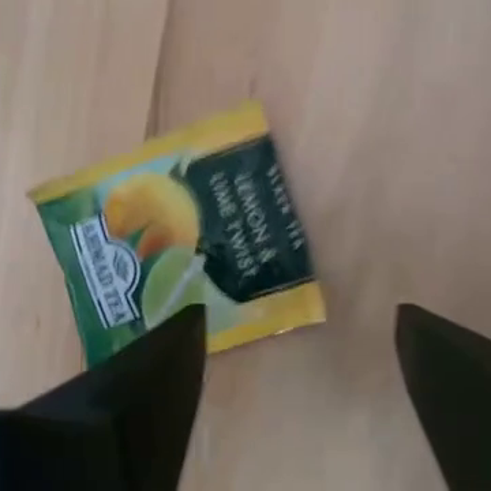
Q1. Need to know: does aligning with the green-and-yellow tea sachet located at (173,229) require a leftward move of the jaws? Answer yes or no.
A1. yes

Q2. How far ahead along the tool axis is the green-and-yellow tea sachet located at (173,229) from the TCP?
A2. 1.0 in ahead.

